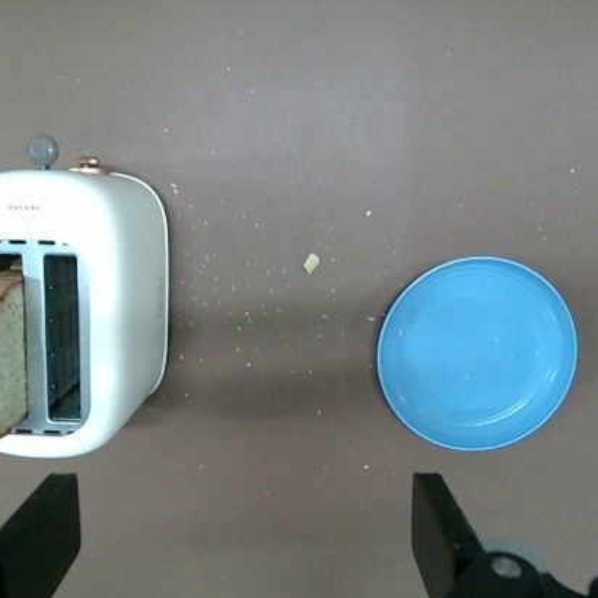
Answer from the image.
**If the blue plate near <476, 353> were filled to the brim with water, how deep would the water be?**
approximately 0.017 meters

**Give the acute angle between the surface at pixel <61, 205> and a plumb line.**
approximately 79°

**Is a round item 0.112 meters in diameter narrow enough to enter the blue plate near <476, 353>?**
yes

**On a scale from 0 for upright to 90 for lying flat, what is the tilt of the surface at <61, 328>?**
approximately 1°

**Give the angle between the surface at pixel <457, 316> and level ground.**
approximately 1°

